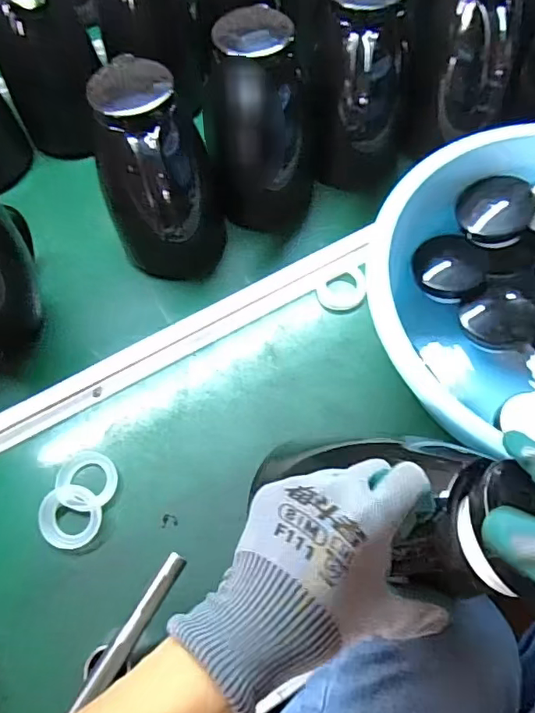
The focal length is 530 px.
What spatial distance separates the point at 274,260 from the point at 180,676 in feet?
1.787

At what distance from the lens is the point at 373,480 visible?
29.4 cm

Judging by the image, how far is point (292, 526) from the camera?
0.923ft

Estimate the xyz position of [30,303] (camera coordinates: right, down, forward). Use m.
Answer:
(-0.269, -0.060, 0.604)

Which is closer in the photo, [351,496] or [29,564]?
[351,496]

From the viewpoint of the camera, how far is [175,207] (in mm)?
582

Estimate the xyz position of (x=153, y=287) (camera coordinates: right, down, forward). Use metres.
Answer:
(-0.152, -0.092, 0.708)

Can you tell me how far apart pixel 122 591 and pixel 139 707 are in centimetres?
25.7

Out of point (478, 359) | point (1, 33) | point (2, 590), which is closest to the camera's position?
point (2, 590)

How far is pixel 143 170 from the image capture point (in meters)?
0.483

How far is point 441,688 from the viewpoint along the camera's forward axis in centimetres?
34.6

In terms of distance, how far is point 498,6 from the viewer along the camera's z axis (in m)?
0.547

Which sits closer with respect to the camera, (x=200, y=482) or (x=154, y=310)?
(x=200, y=482)

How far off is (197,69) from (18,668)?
69.7 centimetres

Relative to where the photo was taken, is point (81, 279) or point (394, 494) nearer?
point (394, 494)

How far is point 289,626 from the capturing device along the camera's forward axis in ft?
0.860

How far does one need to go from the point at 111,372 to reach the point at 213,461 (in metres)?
0.159

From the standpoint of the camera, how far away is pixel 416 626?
0.985 feet

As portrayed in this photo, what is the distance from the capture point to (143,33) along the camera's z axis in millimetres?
658

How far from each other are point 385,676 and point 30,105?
0.766 meters

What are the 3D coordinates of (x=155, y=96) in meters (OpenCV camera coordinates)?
(-0.104, -0.242, 0.496)

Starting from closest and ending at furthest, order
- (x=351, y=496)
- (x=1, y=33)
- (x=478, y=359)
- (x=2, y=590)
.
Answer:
1. (x=351, y=496)
2. (x=2, y=590)
3. (x=478, y=359)
4. (x=1, y=33)

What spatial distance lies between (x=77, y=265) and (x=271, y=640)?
20.19 inches
